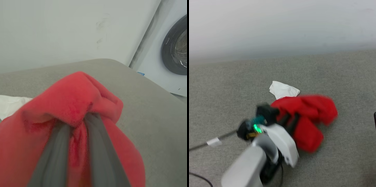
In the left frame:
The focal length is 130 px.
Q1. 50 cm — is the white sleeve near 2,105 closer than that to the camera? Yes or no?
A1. Yes.

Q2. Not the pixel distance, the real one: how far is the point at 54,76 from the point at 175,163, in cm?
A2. 36.4

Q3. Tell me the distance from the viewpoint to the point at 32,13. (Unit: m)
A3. 0.428

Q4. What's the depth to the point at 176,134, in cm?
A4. 33.8

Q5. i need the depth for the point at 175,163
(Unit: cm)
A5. 27.5

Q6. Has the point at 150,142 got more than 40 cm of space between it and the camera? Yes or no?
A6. No.

